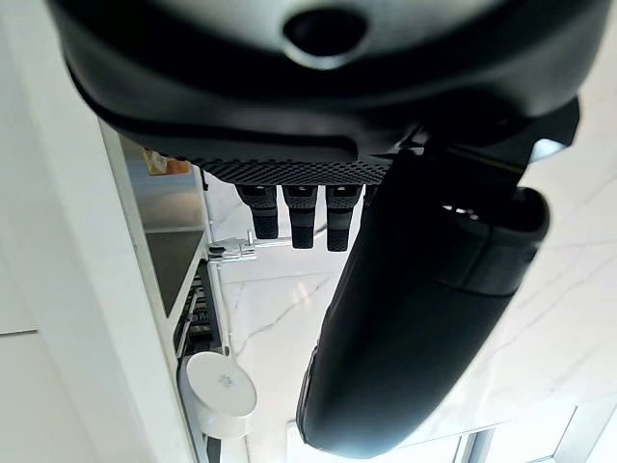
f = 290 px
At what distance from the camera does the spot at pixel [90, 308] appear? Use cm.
19
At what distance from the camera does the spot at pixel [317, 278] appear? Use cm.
85
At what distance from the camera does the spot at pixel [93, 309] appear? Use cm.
19
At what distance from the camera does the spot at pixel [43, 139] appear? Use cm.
15
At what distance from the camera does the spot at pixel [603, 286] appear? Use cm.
107
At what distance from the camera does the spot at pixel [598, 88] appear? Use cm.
76
